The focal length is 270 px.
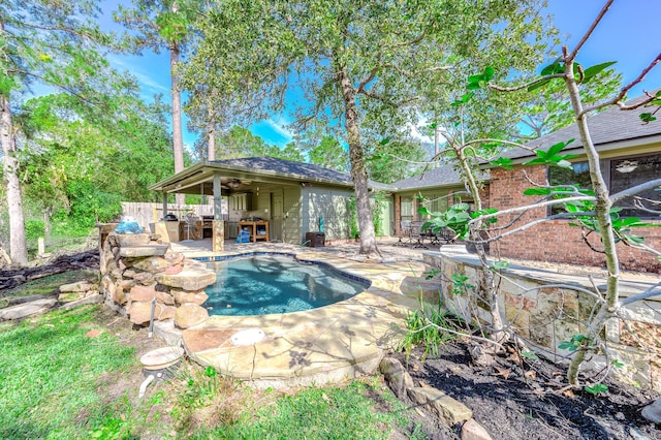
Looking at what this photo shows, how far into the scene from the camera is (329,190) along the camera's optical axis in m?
11.4

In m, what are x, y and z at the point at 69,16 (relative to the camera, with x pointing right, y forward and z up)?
(-7.12, 7.29, 5.57)

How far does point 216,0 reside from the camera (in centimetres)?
579

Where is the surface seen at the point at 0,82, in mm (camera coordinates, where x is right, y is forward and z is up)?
(-7242, 5863, 3026)

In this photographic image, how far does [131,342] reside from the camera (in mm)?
2879

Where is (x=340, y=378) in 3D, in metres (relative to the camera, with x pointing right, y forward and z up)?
(0.08, 2.15, -1.28)

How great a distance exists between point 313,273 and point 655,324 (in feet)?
18.1

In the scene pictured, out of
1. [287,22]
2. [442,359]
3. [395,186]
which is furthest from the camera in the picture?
[395,186]

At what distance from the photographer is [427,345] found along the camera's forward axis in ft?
7.85

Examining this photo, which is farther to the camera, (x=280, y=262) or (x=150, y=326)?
(x=280, y=262)

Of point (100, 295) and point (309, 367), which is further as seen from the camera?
point (100, 295)

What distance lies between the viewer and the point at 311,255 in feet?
25.5

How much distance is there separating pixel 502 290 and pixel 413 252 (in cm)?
594

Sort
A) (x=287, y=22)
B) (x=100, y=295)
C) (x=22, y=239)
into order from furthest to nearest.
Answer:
(x=22, y=239), (x=287, y=22), (x=100, y=295)

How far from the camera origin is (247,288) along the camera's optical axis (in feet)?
18.1

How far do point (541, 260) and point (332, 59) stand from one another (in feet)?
21.9

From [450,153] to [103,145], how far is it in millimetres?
21046

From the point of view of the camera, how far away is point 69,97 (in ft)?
23.6

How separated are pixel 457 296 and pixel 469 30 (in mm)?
5659

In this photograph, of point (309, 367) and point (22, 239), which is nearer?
point (309, 367)

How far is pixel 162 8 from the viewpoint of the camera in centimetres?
1288

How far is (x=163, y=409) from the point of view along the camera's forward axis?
1872mm

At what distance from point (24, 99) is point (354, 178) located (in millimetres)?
10238
